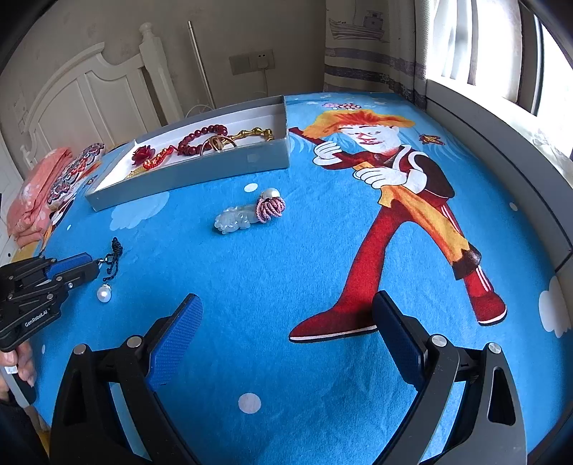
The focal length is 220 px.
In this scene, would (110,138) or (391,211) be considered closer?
(391,211)

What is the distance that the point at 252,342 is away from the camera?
0.11 meters

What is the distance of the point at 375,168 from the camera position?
19.3 cm

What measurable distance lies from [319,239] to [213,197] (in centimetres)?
10.9

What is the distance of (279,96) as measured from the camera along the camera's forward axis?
0.29 metres

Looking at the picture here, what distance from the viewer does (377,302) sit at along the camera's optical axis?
10.4 centimetres

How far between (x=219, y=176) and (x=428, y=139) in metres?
0.26

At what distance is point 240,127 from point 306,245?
237 mm

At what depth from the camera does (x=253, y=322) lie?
0.391 feet

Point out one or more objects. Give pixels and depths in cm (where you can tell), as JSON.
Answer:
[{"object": "grey window ledge", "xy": [519, 178]}, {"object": "box", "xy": [200, 168], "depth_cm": 20.0}, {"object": "pale jade carving", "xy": [237, 218], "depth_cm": 16.0}, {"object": "white headboard", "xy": [89, 96]}]

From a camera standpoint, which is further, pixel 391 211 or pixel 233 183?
pixel 233 183

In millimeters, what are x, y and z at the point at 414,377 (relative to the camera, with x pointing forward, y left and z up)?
(60, -47, -52)

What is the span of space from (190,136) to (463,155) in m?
0.39

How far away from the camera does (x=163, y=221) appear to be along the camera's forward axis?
187 millimetres

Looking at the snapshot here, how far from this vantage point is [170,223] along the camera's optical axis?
0.18 metres

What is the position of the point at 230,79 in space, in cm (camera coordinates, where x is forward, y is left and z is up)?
(70.9, 23.2, 64.0)

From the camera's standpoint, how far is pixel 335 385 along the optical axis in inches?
3.60

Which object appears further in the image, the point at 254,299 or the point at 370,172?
the point at 370,172
